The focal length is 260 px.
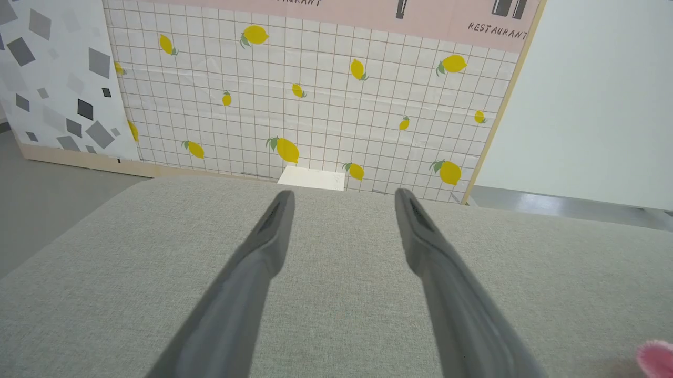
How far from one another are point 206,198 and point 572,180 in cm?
142.9

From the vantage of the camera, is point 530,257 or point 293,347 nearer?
point 293,347

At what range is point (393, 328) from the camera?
0.224 meters

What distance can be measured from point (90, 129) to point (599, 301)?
141.3 centimetres

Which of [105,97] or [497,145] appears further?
[497,145]

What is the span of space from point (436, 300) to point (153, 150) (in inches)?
45.10

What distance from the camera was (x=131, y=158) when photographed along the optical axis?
3.229 ft

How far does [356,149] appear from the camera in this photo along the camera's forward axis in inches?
35.57

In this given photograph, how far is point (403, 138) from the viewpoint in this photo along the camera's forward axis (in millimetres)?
872

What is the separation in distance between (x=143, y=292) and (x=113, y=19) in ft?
2.999

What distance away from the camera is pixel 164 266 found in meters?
0.264

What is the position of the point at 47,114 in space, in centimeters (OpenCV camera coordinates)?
(-107.1, -23.9, 91.2)

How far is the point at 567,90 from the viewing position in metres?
0.918

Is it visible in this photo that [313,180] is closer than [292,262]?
No

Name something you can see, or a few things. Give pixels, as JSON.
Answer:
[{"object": "garment", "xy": [655, 357]}]

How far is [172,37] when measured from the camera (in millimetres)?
762

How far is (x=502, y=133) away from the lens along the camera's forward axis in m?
1.012

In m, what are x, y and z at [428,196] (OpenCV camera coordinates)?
(0.357, 0.067, 0.971)
